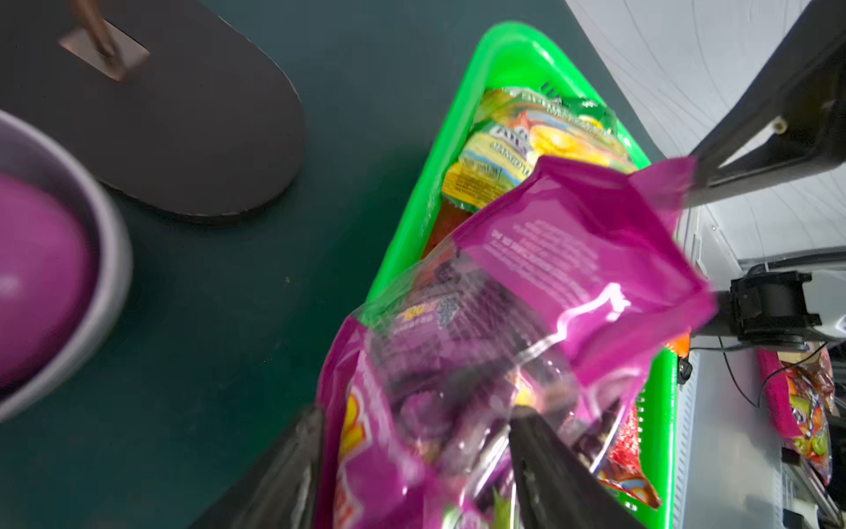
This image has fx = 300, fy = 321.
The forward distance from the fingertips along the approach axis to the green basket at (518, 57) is 204 millimeters.
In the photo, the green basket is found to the right of the gripper.
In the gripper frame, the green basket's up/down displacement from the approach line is 113 millimeters up.
